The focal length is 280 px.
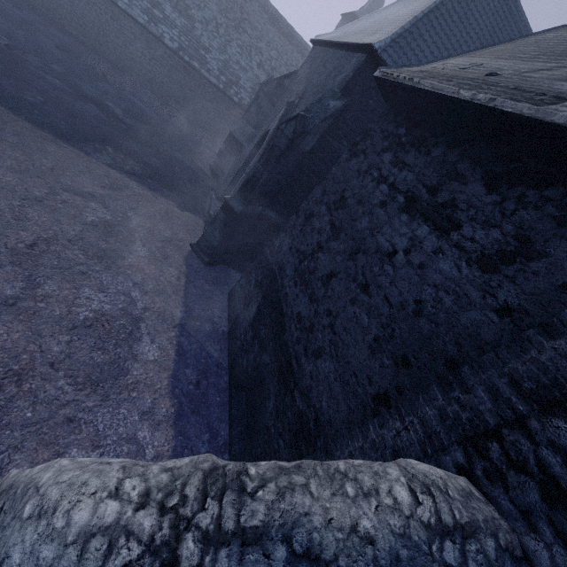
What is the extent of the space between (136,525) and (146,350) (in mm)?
5375

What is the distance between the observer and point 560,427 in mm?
1776

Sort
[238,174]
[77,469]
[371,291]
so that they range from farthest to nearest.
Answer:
[238,174] > [371,291] > [77,469]

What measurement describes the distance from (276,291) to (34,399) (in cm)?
473

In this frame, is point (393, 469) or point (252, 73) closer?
point (393, 469)

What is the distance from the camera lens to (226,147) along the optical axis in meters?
14.8

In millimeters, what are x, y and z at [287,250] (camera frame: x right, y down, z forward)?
(102, -851, 7258)

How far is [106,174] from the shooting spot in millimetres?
9594

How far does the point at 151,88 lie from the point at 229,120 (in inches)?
210

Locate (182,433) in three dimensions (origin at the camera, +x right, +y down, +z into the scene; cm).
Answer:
(-199, 294, 555)

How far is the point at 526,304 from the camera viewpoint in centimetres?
275

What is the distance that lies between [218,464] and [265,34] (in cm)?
2795

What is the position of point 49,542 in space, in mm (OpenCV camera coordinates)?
(-1108, 1226, 1341)

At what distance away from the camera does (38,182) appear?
749 cm

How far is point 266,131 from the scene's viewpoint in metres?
11.4

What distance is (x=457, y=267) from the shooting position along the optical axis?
345cm

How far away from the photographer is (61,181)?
8.05 m

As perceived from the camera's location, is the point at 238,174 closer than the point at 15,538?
No

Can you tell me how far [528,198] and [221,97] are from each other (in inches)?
847

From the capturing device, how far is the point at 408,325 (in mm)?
3678

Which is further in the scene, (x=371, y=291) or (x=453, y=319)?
(x=371, y=291)

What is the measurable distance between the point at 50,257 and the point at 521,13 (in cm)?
1620

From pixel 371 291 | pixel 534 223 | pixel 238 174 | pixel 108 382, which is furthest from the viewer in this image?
pixel 238 174
